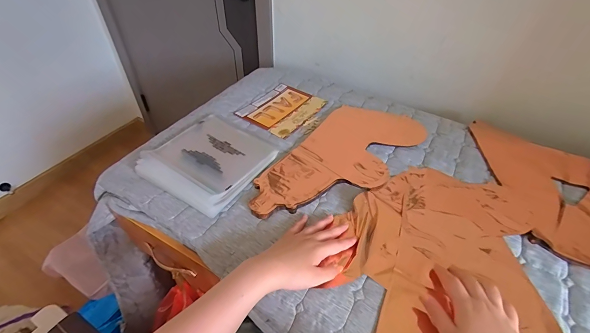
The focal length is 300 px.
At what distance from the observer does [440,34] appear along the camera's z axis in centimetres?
82.5

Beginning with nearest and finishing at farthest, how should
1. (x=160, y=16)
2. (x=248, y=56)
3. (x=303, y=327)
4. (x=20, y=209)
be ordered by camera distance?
(x=303, y=327) → (x=248, y=56) → (x=20, y=209) → (x=160, y=16)

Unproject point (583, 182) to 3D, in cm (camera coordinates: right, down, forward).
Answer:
(57.0, 3.1, 58.9)

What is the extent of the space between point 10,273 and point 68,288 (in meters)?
0.208

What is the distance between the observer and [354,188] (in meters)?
0.580

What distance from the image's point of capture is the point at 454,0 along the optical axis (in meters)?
0.783

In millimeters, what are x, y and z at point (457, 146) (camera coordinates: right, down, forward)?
(364, -45, 671)

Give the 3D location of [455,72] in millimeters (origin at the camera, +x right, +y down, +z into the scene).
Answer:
(452, -264, 843)

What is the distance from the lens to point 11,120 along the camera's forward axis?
1.163 metres

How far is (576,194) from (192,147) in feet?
2.511

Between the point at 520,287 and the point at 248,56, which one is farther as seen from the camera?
the point at 248,56

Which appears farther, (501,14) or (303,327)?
(501,14)

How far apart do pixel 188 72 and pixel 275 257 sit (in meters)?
1.566

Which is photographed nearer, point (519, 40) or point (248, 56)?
point (519, 40)

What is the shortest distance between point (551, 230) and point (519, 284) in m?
0.134

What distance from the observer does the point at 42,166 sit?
55.72 inches

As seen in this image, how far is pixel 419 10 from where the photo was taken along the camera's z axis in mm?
814

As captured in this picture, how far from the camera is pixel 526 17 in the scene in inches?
28.86

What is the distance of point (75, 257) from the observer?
116.0cm

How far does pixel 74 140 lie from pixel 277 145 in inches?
54.02

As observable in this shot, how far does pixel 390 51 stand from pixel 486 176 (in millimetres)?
465

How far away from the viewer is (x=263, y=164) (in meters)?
0.611

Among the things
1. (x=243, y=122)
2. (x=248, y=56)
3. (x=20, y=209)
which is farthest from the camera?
(x=20, y=209)
